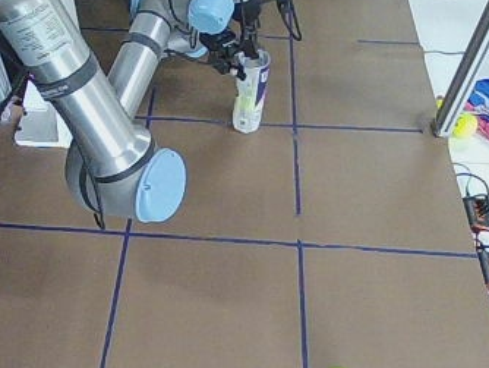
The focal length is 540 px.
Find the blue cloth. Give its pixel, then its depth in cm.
(485, 93), 167.4 cm
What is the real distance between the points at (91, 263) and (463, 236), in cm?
85.4
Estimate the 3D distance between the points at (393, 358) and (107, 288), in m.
0.605
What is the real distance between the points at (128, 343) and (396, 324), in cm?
55.3
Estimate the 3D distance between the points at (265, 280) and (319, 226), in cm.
20.5
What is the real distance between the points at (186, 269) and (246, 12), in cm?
55.2
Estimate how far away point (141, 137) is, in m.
0.818
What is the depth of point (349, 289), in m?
1.169
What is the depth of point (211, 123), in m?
1.468
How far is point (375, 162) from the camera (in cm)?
139.0
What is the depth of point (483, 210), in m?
1.369
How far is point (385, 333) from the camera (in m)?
1.110
